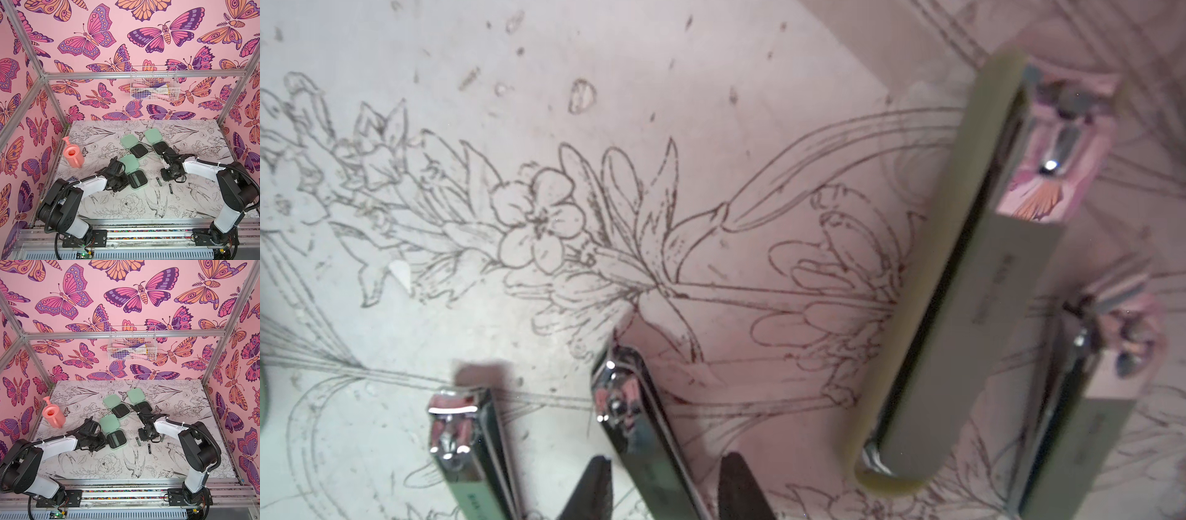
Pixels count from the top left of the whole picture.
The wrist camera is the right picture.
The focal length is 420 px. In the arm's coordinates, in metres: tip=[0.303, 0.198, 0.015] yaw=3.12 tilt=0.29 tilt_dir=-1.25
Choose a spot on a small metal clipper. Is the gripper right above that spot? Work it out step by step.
Small metal clipper: at (640, 440)
Spot straight below the gripper: (667, 480)
Error right in the image ~ -0.005 m
Error up in the image ~ 0.012 m
Image right, in the arm's axes = (cos(yaw), sin(yaw)) = (cos(3.12), sin(3.12)) = (-1.000, 0.022)
Image up, in the arm's axes = (-sin(yaw), cos(yaw)) = (-0.022, -1.000)
Move = error right * image right + error up * image up = -0.005 * (-1.000, 0.022) + 0.012 * (-0.022, -1.000) = (0.005, -0.012) m
Goal = tip + move = (0.303, 0.198) + (0.005, -0.012) = (0.308, 0.186) m
Length of the move = sqrt(0.005**2 + (-0.012)**2) = 0.013 m
Lined up (within 0.02 m)? 0.013 < 0.02, so yes
